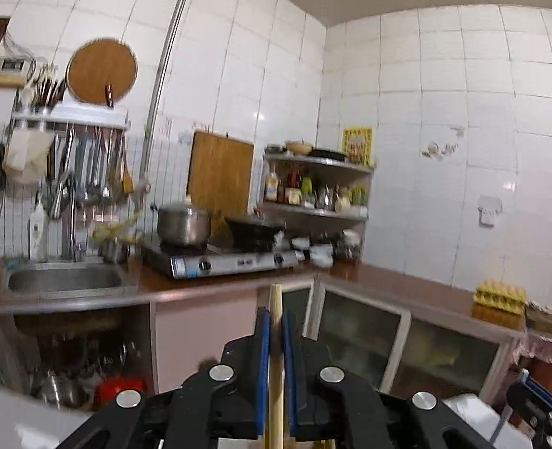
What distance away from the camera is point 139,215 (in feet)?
4.556

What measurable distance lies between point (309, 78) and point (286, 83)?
0.289 meters

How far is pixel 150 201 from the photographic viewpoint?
4.733ft

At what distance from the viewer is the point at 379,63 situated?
190.7cm

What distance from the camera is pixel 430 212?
5.478 ft

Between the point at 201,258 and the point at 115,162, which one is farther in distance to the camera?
the point at 115,162

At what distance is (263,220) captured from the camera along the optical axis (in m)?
1.506

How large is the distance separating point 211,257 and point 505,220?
1582mm

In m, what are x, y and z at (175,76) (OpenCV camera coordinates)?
(-0.542, -0.814, 1.424)

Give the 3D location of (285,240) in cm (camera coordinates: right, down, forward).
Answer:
(6.9, 11.4, 212.5)

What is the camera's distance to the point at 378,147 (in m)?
1.934

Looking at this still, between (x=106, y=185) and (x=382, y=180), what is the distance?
1658 mm

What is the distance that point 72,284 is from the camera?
2.810 feet

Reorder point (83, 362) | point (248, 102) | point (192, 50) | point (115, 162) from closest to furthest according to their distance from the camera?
point (83, 362) < point (115, 162) < point (192, 50) < point (248, 102)

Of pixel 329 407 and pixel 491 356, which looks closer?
pixel 329 407

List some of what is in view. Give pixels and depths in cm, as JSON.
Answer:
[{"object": "wooden chopstick", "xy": [276, 442], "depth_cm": 9.5}]

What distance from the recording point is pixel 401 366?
121.3cm

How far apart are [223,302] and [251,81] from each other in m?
1.392
